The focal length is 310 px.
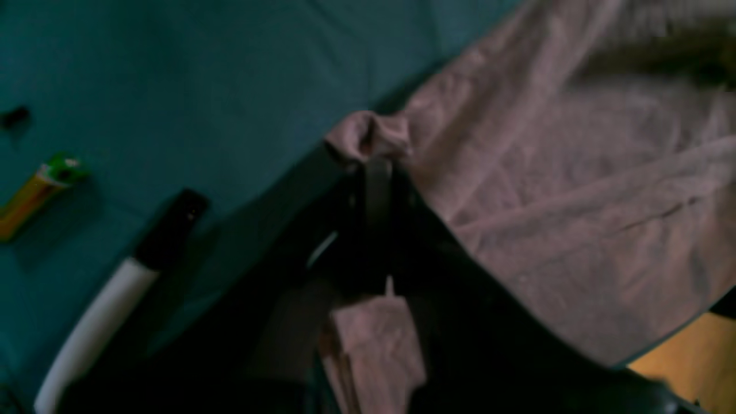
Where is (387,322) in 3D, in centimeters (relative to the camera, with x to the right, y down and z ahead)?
(0.8, 6.8, 18.9)

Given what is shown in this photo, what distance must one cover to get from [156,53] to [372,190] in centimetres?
13.7

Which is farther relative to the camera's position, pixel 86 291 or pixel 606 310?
pixel 606 310

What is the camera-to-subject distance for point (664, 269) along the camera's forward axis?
0.234 metres

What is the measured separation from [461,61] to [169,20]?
0.504 ft

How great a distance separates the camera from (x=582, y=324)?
0.732 ft

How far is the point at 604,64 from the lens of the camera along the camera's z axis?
20.3 centimetres

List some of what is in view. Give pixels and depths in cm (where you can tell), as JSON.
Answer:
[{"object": "shirt", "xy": [371, 138]}, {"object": "green-yellow tube", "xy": [35, 190], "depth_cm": 13.8}, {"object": "white-black marker", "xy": [116, 300], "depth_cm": 15.0}]

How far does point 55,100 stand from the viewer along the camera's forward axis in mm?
145

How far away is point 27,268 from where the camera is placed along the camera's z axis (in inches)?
5.92

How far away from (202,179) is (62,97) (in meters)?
0.071

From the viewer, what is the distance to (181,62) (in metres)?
0.153

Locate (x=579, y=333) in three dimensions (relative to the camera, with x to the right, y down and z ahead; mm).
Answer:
(148, 89, 223)

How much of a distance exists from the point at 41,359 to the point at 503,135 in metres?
0.274

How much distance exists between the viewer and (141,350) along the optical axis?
0.165 metres

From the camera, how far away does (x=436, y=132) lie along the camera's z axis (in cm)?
17.4

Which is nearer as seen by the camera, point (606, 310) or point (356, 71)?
point (356, 71)

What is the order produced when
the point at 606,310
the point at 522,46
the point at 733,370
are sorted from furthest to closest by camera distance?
the point at 733,370
the point at 606,310
the point at 522,46
